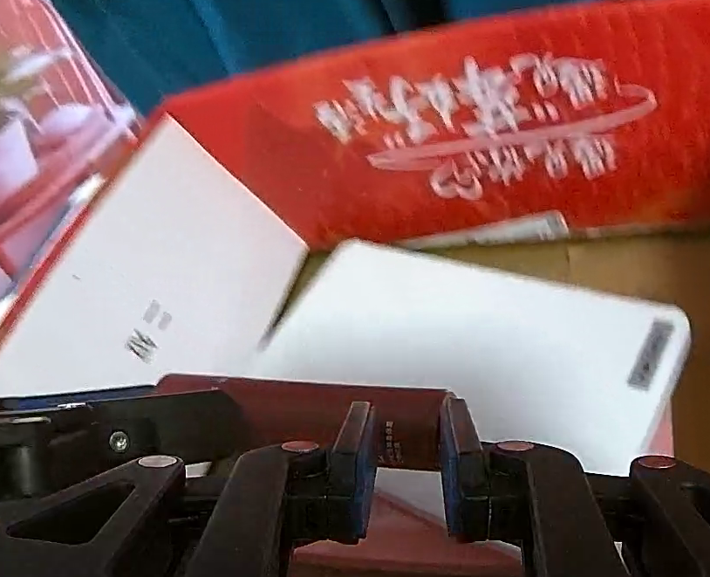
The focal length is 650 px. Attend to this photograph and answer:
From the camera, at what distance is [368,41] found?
456mm

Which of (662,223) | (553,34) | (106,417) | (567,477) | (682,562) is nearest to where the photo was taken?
(682,562)

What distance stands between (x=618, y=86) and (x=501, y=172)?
0.069 meters

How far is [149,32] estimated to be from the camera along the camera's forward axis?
0.481 meters

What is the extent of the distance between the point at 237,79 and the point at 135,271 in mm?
104

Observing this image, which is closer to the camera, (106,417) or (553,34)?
(106,417)

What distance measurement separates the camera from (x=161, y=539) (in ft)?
0.254

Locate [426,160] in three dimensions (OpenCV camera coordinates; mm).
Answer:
(32, -59, 294)

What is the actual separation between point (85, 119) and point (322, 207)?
69.2cm

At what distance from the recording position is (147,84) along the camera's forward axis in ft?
1.739

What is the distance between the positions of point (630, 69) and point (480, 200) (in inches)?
3.87

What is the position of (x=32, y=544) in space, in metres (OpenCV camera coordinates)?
(-0.037, 0.029, 0.064)

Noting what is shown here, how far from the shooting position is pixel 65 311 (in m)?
0.264

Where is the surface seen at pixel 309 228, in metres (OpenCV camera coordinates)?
(-0.025, -0.033, 0.357)

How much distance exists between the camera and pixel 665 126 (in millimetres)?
237

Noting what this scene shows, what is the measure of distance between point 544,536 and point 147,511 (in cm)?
4.8

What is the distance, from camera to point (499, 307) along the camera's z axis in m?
0.256

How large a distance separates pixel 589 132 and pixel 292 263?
0.574 ft

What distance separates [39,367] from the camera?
0.248 m

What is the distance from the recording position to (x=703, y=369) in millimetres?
227

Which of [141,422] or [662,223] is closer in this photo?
[141,422]

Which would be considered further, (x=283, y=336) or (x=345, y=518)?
(x=283, y=336)

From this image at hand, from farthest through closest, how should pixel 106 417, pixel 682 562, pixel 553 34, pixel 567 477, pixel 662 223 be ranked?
pixel 662 223 > pixel 553 34 > pixel 106 417 > pixel 567 477 > pixel 682 562
